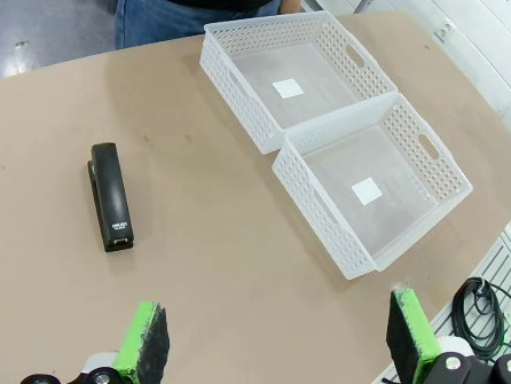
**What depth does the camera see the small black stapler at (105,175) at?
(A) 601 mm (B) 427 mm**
B

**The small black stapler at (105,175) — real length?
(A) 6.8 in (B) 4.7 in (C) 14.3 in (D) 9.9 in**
B

